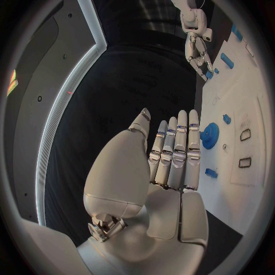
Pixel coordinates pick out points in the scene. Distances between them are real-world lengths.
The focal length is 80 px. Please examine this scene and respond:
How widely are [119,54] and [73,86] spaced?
84.4 cm

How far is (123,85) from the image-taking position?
2.599 ft

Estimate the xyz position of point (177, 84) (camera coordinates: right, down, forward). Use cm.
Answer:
(43.0, -47.5, 72.5)

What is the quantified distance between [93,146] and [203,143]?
0.754m

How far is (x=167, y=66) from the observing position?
2.691ft

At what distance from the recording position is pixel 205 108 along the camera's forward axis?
19.6 centimetres

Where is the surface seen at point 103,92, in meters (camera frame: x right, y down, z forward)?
(-0.400, -0.422, 0.795)

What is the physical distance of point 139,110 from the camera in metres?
0.697

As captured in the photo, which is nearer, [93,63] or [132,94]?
[132,94]

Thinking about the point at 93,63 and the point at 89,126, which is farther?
the point at 93,63

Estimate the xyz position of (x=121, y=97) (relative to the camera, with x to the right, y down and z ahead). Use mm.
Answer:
(-174, -337, 752)

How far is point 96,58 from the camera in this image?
41.15 inches

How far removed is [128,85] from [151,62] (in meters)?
0.469

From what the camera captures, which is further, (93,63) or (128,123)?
(93,63)

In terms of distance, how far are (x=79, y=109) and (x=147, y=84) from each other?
33.25 inches

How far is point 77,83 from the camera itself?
897 mm

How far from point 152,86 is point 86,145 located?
0.810m

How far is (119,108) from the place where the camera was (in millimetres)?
720

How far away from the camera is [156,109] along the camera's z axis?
688 mm

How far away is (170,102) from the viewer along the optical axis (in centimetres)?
69.2

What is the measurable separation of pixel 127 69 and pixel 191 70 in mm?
834
